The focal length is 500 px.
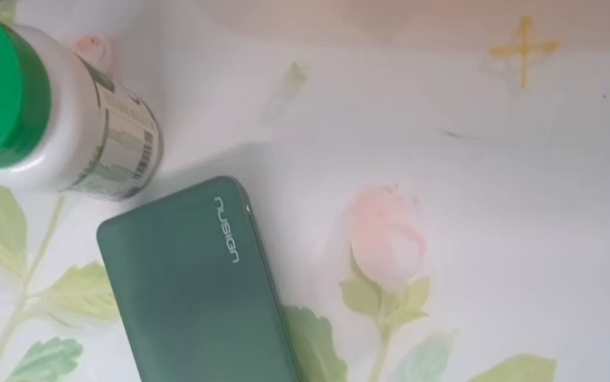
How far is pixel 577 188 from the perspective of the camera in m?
0.230

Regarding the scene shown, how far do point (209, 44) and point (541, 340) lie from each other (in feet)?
0.635

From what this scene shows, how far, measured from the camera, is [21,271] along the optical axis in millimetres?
239

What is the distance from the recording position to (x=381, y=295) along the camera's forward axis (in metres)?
0.232

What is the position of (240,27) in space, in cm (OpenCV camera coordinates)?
(-3.1, -6.8, 23.9)

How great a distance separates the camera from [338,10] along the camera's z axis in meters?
0.237

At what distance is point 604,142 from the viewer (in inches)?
9.08

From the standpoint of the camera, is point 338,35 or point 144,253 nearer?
point 144,253

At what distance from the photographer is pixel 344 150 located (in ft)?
0.770

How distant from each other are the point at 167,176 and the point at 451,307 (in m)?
0.143

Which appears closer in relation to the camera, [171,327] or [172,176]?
[171,327]

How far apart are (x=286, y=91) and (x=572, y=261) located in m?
0.141

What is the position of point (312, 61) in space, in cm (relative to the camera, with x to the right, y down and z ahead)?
(0.1, -5.2, 23.7)

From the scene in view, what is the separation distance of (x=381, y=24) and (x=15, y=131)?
0.527 ft

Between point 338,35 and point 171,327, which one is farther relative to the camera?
point 338,35

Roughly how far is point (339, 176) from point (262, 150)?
0.123 ft

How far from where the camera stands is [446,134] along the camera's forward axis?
23.3 cm

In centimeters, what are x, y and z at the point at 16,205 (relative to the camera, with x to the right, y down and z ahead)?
(-15.0, 0.6, 24.1)

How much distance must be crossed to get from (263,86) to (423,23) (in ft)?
0.238

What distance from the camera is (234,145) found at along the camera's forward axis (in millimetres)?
237

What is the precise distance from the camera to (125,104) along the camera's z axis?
19.5cm
